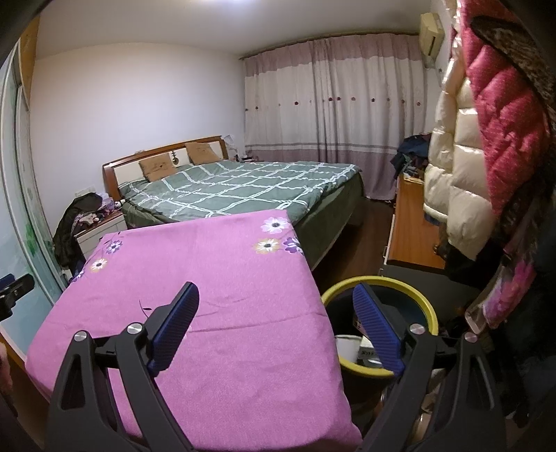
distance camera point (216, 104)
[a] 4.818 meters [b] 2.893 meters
[b]
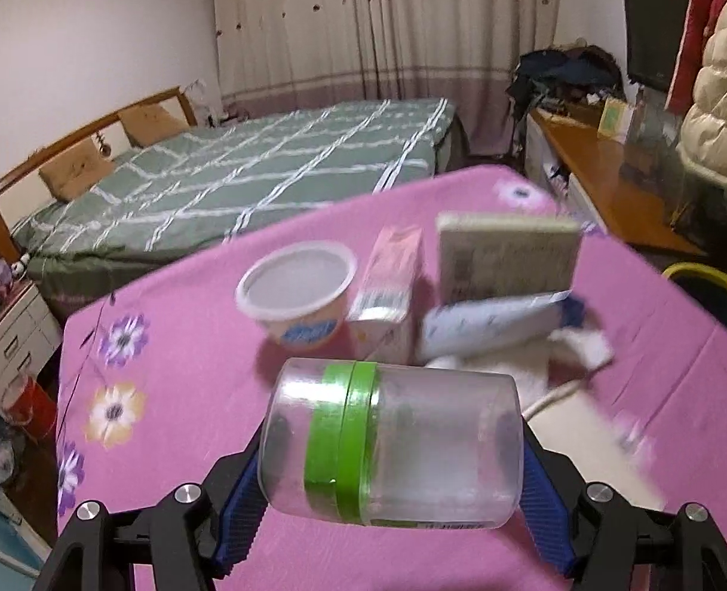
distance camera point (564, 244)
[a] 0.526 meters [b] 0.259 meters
[b]
